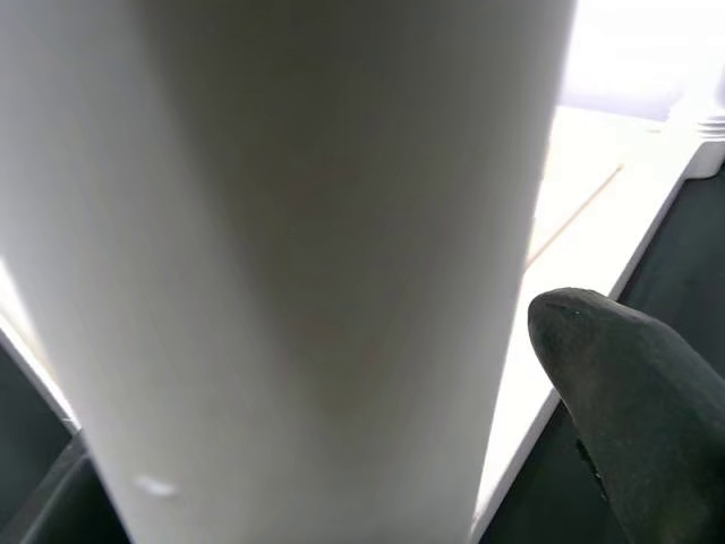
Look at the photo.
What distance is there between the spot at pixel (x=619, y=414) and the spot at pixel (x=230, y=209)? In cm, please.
Approximately 6.7 centimeters.
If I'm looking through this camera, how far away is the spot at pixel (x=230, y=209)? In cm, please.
4.9 centimeters from the camera.
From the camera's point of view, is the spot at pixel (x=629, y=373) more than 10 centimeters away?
no
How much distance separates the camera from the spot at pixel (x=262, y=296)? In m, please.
Somewhere near 0.053 meters.
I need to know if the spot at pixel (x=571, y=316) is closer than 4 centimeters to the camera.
no
